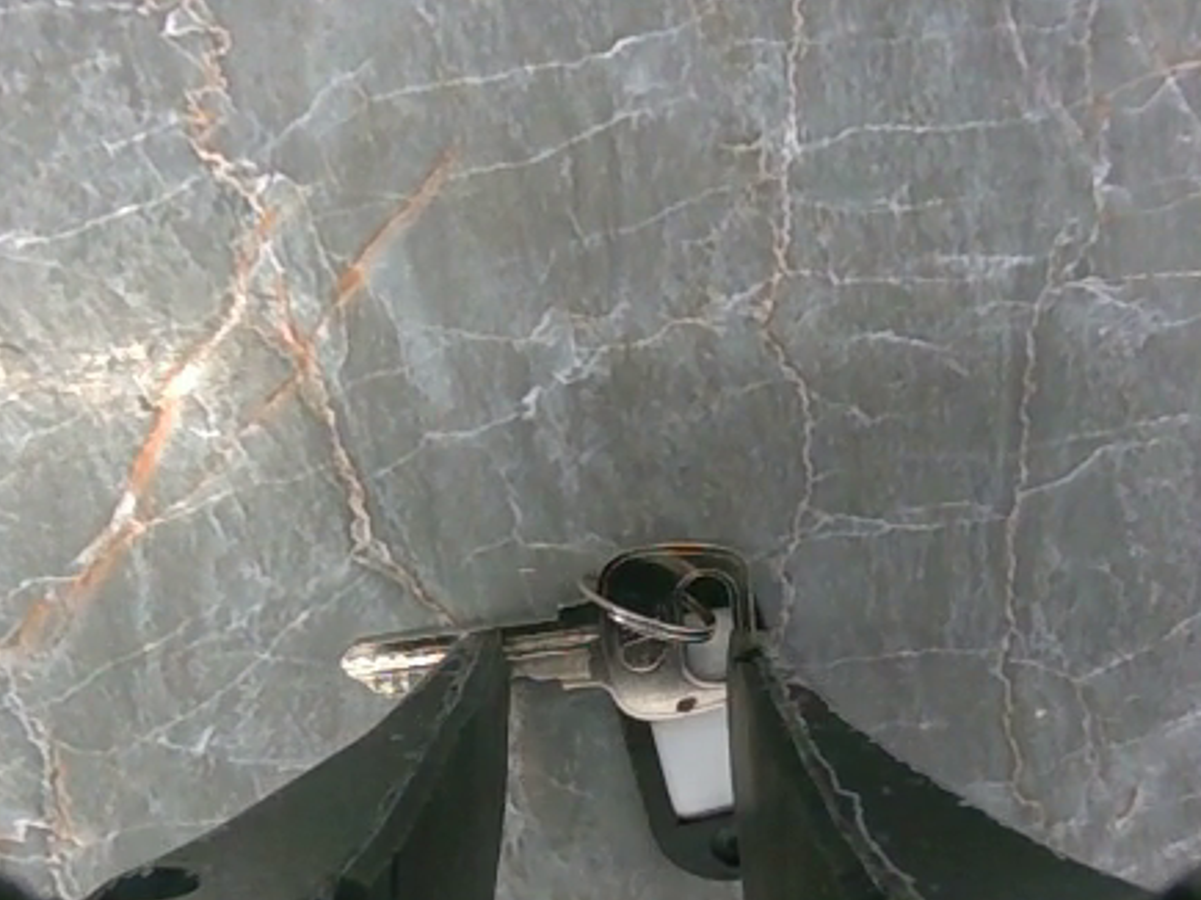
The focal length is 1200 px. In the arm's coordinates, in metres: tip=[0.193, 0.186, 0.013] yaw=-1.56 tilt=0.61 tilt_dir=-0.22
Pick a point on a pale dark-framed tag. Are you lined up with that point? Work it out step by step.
Pale dark-framed tag: at (697, 771)
Spot straight below the gripper: (612, 641)
Offset right in the picture ≈ 0.012 m
Offset up in the picture ≈ -0.021 m
Picture right, in the arm's axes = (cos(yaw), sin(yaw)) = (cos(-1.56), sin(-1.56)) = (0.011, -1.000)
Picture up, in the arm's axes = (-sin(yaw), cos(yaw)) = (1.000, 0.011)
Move = offset right · picture right + offset up · picture up = 0.012 · (0.011, -1.000) + (-0.021) · (1.000, 0.011) = (-0.021, -0.012) m
Target = tip + move = (0.193, 0.186) + (-0.021, -0.012) = (0.172, 0.174) m
Length of the move = √((-0.021)² + (-0.012)²) = 0.024 m
Lined up (within 0.02 m)? 0.024 ≥ 0.02, so no
